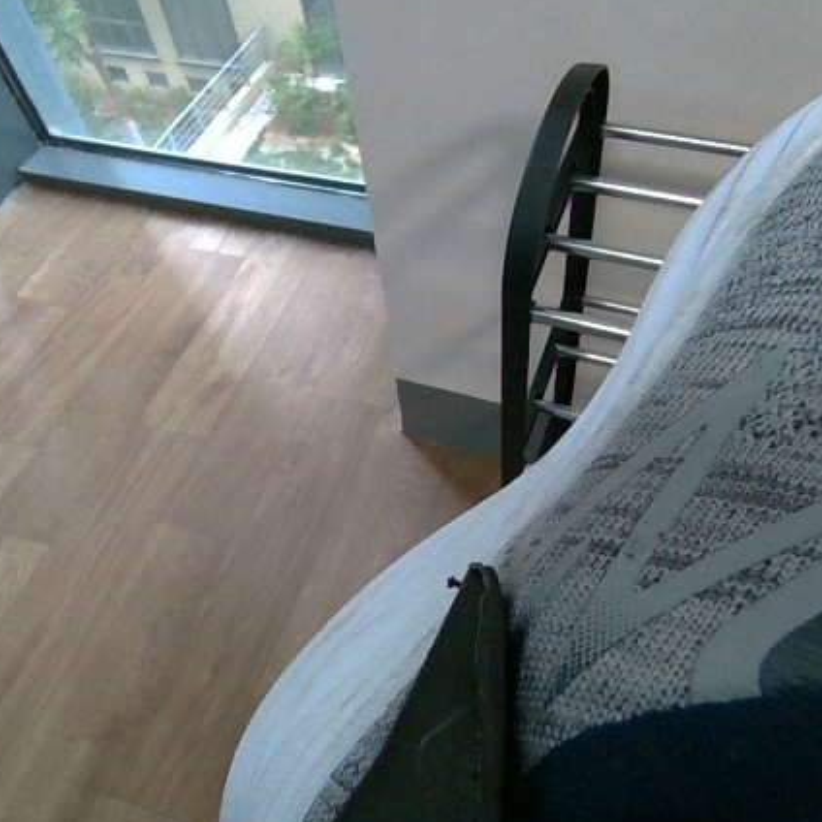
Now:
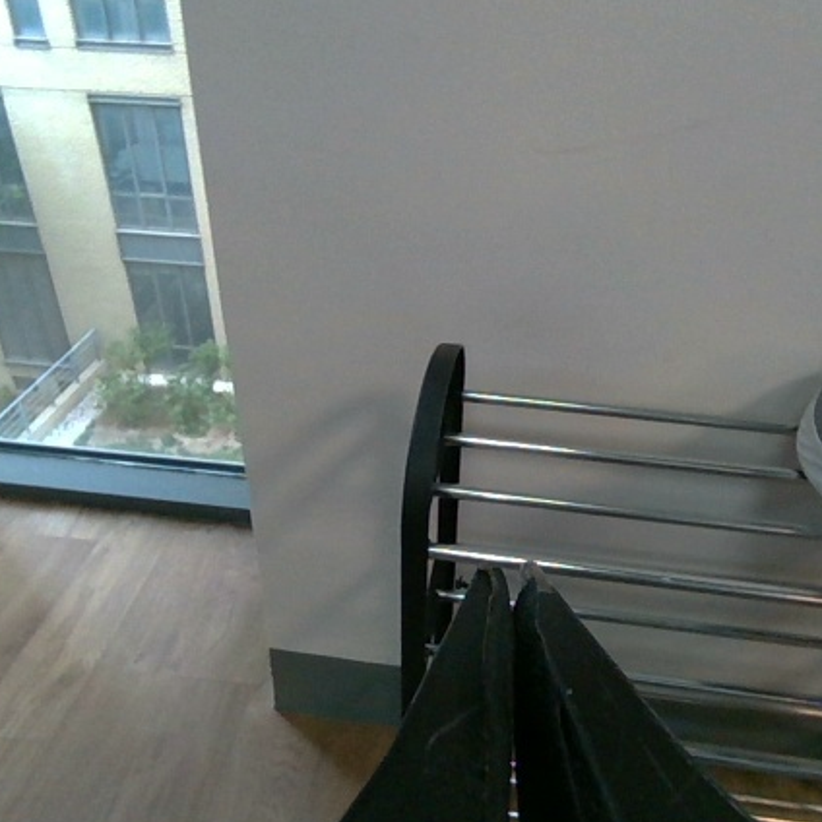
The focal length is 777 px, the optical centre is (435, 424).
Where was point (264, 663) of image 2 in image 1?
[392, 391]
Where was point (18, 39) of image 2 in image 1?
out of view
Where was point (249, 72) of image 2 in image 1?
out of view
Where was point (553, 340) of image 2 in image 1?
[719, 63]
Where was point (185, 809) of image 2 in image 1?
[318, 509]
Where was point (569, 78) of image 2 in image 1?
out of view
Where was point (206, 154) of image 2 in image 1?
out of view
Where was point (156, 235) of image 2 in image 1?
out of view
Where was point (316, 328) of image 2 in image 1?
[441, 41]
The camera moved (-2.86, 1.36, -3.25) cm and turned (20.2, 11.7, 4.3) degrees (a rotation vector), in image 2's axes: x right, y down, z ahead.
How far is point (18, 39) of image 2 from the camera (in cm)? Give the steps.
Match in image 1: out of view, so can't triangulate
Depth ~ 84.5 cm
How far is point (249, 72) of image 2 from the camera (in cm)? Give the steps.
Match in image 1: out of view, so can't triangulate
Depth ~ 49.7 cm
